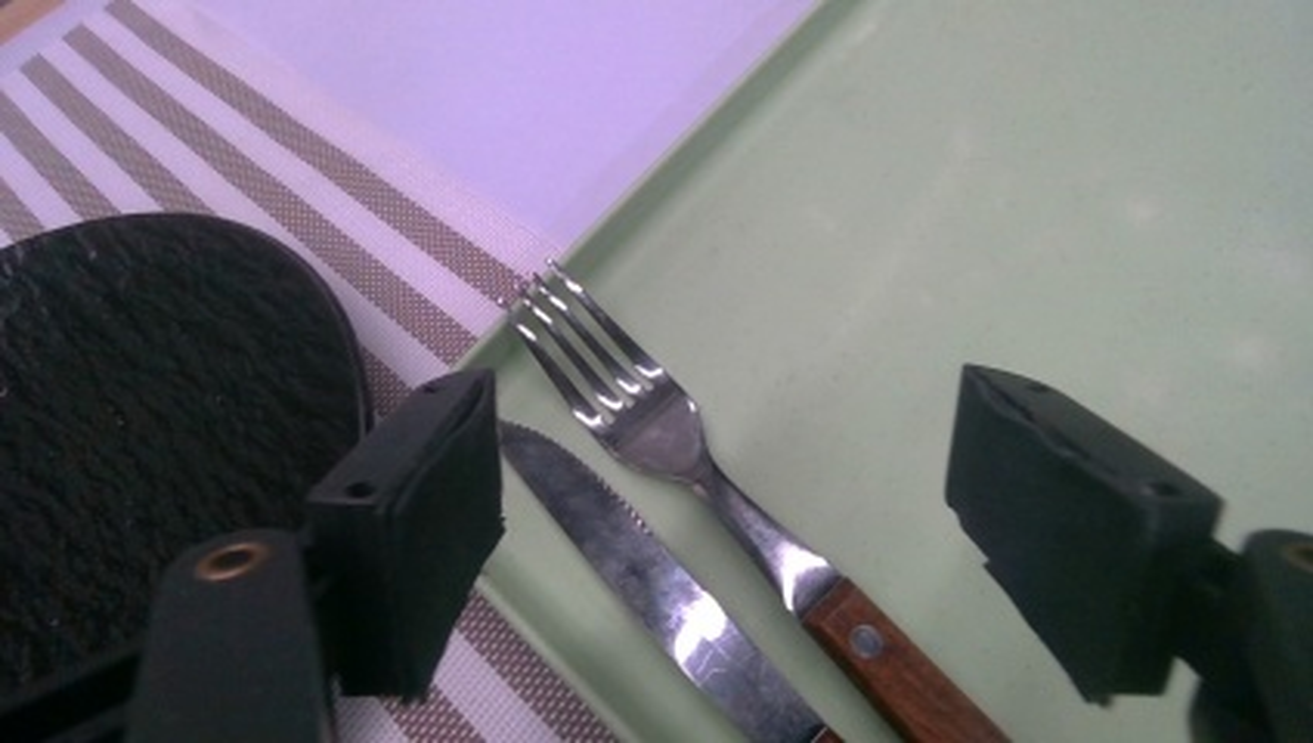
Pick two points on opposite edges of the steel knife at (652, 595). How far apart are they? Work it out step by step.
Physical span: about 1.4 cm
Opposite edges: (634, 612), (682, 569)
Span in pixels = sqrt((682 - 634)^2 + (612 - 569)^2) = 64 px
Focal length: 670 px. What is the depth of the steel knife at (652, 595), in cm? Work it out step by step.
Distance = focal length * physical span / span in pixels = 670 * 1.4 / 64 = 14.7 cm
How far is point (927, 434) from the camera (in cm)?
15.7
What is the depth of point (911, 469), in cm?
15.4
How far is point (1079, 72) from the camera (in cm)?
19.6
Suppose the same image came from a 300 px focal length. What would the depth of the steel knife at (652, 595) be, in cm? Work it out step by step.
Distance = focal length * physical span / span in pixels = 300 * 1.4 / 64 = 6.6 cm
